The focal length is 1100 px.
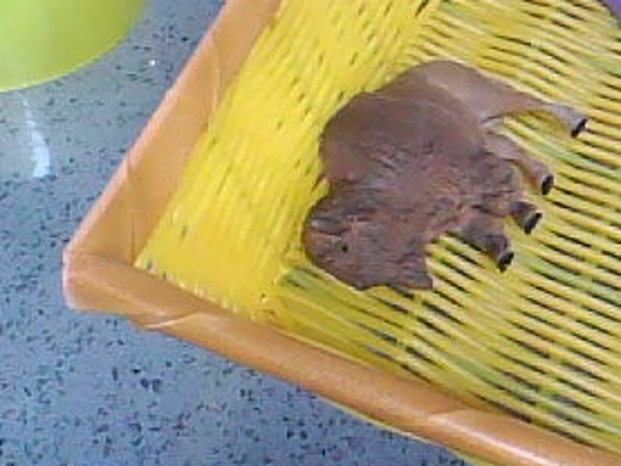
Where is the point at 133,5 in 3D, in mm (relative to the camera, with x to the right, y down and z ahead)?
(-59, -75, 365)

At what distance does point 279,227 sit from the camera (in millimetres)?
293

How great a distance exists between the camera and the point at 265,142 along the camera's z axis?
0.282 metres

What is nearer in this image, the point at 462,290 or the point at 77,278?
the point at 77,278

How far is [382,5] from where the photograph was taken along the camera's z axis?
333mm

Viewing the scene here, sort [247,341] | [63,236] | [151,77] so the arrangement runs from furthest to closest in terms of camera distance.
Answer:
[151,77] > [63,236] > [247,341]

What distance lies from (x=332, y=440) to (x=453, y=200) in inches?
2.76

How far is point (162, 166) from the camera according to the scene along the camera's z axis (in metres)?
0.248

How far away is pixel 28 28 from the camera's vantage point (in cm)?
33.5

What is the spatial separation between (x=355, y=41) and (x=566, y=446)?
14.5 cm

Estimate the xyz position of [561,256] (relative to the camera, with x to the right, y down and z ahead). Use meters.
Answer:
(0.069, 0.007, 0.312)

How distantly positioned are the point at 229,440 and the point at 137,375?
0.103 feet

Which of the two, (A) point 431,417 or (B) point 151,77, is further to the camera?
(B) point 151,77

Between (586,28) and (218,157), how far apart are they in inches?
6.24

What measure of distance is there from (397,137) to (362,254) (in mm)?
34

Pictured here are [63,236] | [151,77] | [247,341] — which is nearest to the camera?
[247,341]

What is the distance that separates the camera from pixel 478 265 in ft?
1.005

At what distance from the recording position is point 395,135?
29.9 centimetres

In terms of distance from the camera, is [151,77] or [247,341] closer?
[247,341]

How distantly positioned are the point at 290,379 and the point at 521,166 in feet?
0.396

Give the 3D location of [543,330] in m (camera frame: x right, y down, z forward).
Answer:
(0.061, 0.026, 0.298)

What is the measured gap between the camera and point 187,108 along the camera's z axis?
0.256 metres

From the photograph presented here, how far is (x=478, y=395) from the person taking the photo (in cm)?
28.5
